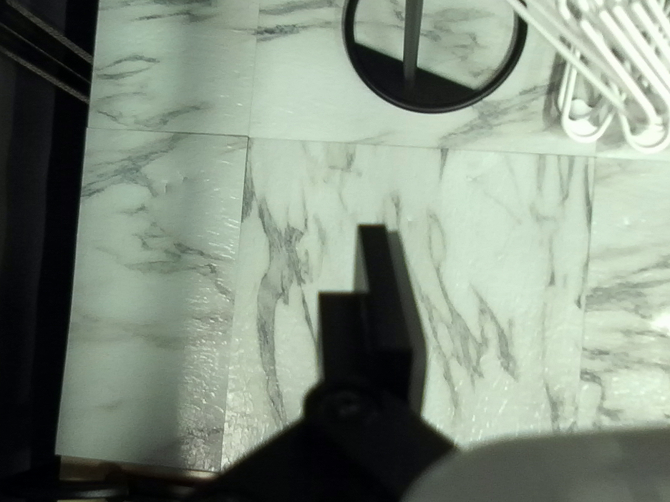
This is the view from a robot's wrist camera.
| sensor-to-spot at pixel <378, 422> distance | 4 in. |
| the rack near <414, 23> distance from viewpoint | 21 in. |
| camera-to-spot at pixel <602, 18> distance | 18 in. |
